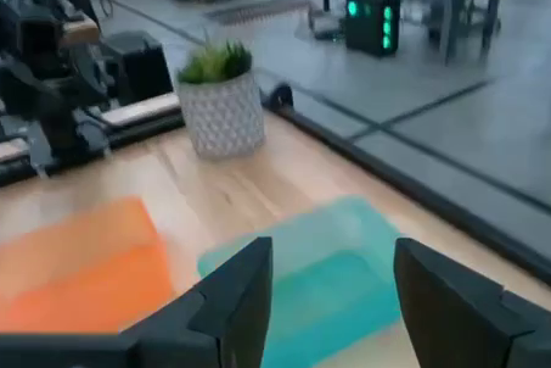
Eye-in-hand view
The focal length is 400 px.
Compared with the jaws, the teal bin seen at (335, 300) is off to the right.
In the gripper's frame, the teal bin sits relative to its pointing line, up or down, at 188 mm down.
To be level with the teal bin, the gripper must still advance 255 mm.
